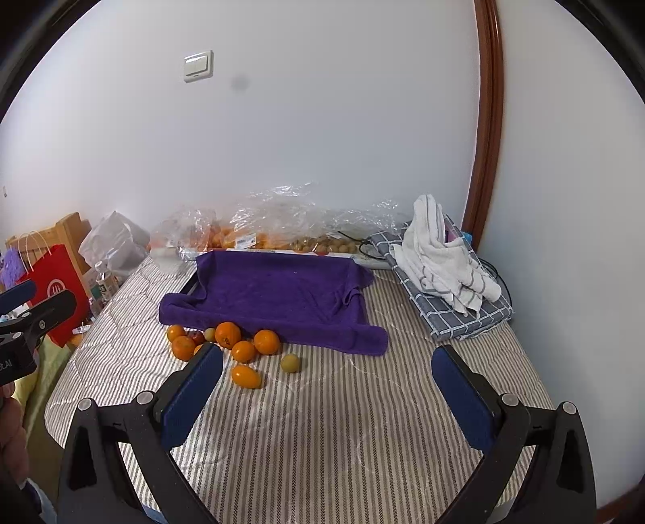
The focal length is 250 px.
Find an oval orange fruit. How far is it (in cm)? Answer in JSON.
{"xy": [265, 341], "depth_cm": 34.4}
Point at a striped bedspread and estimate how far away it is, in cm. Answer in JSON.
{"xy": [350, 439], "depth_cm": 25.0}
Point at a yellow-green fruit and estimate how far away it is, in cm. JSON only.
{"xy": [290, 362], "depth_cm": 32.5}
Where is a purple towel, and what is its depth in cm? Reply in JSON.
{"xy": [310, 299], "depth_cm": 45.7}
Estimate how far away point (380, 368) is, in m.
0.340
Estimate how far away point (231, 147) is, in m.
0.555
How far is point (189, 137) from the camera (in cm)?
52.7
